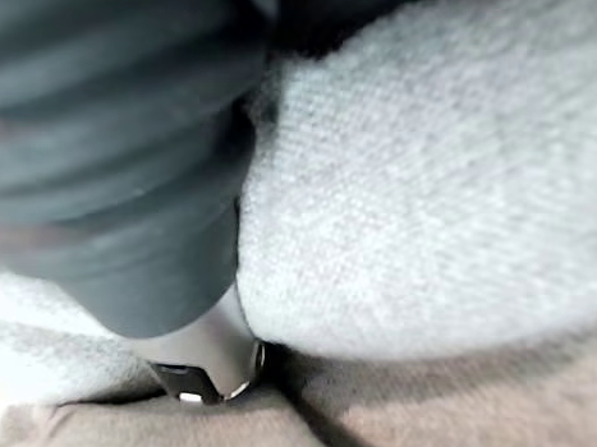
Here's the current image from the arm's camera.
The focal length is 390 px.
point (298, 169) depth - 6.1 centimetres
point (174, 443) depth value - 7.7 centimetres
depth reading for point (293, 130) - 6.0 centimetres
camera depth of point (232, 367) - 7.6 centimetres
estimated 3D distance, point (274, 202) to point (403, 26) - 3.2 centimetres
range to point (274, 202) - 6.3 centimetres
